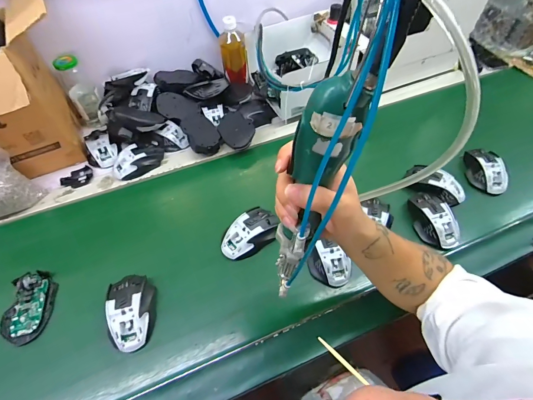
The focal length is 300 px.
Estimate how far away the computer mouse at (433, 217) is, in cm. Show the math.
Edge pixels: (419, 192), (447, 250)
True span ≈ 12.2 cm
Span in pixels = √((447 - 419)² + (250 - 192)²) = 64 px
Distance from the camera = focal length × true span / span in pixels = 300 × 12.2 / 64 = 57.2 cm
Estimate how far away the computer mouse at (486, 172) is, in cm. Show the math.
Edge pixels: (486, 150), (487, 194)
True span ≈ 9.5 cm
Span in pixels = √((487 - 486)² + (194 - 150)²) = 44 px
Distance from the camera = focal length × true span / span in pixels = 300 × 9.5 / 44 = 64.8 cm
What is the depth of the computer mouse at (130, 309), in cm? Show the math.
Edge pixels: (131, 275), (129, 353)
True span ≈ 12.5 cm
Span in pixels = √((131 - 129)² + (353 - 275)²) = 78 px
Distance from the camera = focal length × true span / span in pixels = 300 × 12.5 / 78 = 48.1 cm
